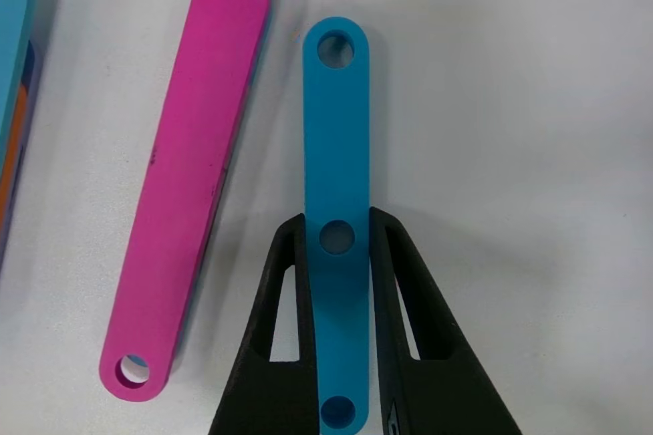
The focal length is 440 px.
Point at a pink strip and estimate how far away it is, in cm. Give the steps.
Location: (186, 194)
Endpoints: (143, 185), (217, 205)
Apparent span = √((217 − 143)² + (205 − 185)²) = 77 px
Physical span ≈ 2.0 cm
Depth = focal length × physical span / apparent span = 440 × 2.0 / 77 = 11.4 cm
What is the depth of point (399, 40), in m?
0.123
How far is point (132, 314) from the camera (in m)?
0.119
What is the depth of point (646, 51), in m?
0.123
